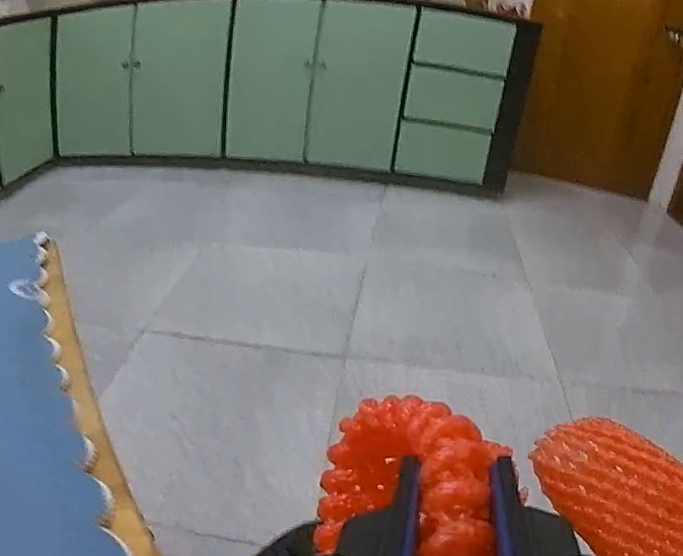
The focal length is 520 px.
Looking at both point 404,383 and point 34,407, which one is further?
point 404,383

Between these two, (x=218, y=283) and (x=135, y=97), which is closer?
(x=218, y=283)

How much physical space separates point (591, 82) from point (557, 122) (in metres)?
0.286

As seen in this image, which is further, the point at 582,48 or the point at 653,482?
the point at 582,48

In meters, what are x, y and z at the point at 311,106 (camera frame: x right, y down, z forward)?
(-0.146, -0.701, 2.049)

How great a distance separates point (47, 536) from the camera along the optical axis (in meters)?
0.186

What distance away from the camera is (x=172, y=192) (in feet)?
6.514

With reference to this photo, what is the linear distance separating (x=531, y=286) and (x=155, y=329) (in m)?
1.064

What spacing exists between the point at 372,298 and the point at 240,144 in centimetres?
115.8

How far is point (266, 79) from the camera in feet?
6.621

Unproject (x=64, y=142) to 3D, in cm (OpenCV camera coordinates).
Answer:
(-140.4, -69.8, 226.4)

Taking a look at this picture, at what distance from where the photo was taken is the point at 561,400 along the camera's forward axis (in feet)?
3.404

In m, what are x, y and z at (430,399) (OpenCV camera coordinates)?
(0.180, 0.247, 1.028)

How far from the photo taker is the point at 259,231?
168.1cm

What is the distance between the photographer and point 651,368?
3.779ft

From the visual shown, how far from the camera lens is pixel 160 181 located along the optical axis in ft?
6.866

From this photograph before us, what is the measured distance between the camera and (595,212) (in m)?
2.176

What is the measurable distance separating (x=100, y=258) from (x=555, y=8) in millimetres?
2238

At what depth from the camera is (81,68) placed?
2077 millimetres

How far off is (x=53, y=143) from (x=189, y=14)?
93.8 centimetres

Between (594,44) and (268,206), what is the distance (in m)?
1.777

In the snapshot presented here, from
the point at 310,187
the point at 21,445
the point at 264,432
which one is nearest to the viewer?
the point at 21,445

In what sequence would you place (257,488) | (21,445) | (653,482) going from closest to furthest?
(653,482) → (21,445) → (257,488)
